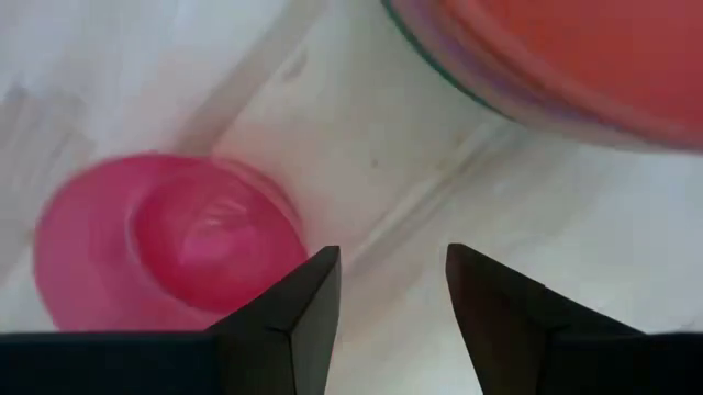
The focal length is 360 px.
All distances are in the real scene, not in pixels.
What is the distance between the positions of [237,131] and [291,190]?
0.150 feet

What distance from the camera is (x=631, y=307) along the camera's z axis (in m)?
0.205

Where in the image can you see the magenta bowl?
[165, 247]

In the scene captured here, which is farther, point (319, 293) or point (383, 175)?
point (383, 175)

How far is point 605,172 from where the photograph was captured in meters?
0.181

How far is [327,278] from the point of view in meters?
0.081

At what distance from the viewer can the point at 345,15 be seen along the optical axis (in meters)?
0.173

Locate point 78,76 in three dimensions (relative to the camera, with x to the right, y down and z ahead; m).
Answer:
(-0.162, -0.074, 0.206)

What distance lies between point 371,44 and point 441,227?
0.349 feet

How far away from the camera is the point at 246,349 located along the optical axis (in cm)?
4.0

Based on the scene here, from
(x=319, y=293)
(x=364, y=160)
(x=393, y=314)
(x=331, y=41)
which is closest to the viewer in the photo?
(x=319, y=293)

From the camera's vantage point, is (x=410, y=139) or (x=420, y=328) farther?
(x=420, y=328)

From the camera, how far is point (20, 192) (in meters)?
0.244

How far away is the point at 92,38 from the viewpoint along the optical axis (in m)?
0.197

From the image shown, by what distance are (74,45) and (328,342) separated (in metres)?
0.227

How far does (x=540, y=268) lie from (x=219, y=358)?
211mm

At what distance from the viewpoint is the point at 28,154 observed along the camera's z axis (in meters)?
0.231

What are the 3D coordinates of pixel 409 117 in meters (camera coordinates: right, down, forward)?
(0.029, -0.044, 0.186)
